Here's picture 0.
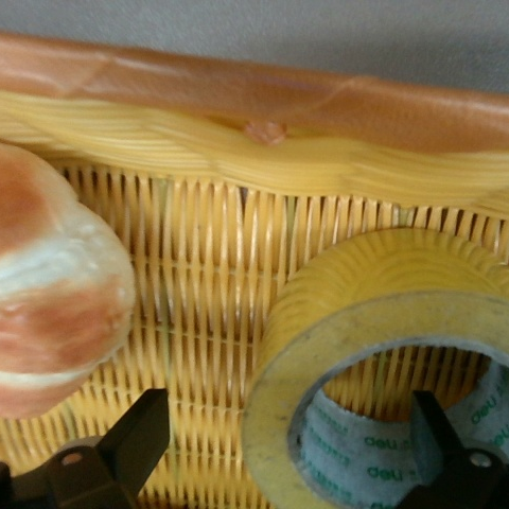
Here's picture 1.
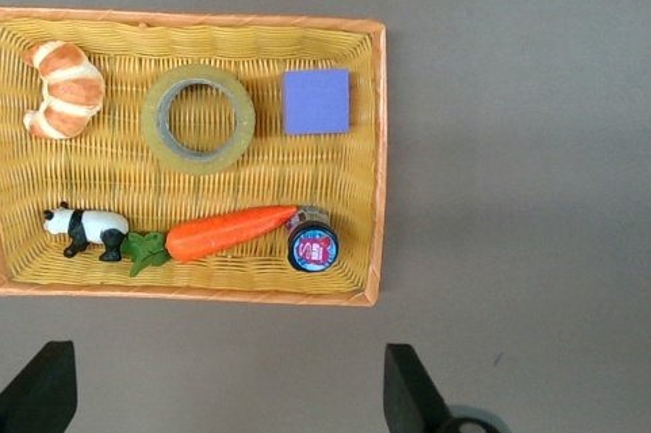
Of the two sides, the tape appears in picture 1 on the left.
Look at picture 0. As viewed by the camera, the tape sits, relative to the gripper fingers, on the right.
